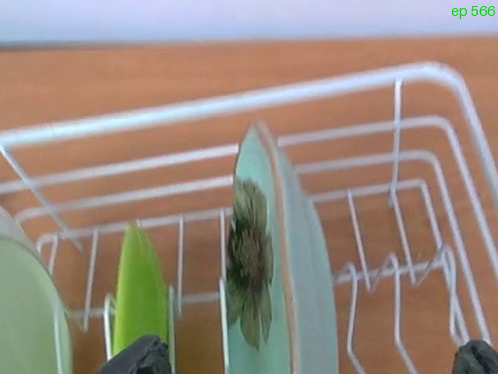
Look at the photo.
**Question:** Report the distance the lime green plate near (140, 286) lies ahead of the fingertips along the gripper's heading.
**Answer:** 11.7 centimetres

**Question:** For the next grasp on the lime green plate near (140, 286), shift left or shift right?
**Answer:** left

